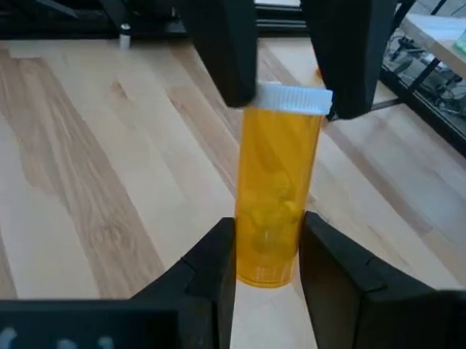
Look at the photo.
Tell me if the orange bottle at [276, 187] would slide into a 0.05 m opening without touching the sides. -> yes
Work out how long the orange bottle at [276, 187] is. -> 0.064 m or so.
